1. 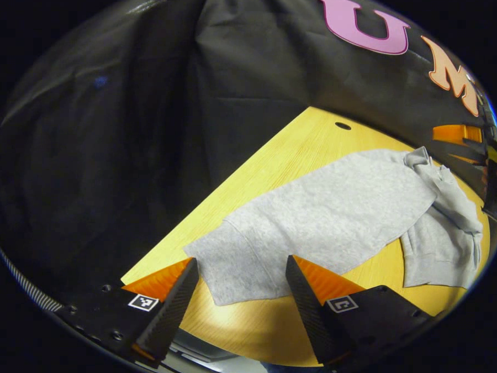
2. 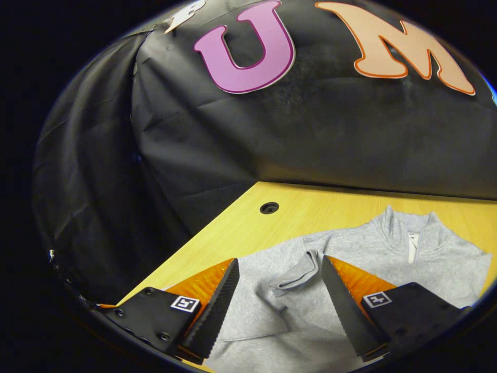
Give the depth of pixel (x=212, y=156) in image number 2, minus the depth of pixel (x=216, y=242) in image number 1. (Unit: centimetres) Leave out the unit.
33.9

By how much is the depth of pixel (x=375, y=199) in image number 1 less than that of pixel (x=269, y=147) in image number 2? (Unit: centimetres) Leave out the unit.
20.6

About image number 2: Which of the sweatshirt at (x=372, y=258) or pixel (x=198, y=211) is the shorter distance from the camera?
sweatshirt at (x=372, y=258)

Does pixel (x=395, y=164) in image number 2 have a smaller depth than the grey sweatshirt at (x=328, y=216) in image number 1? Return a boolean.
false

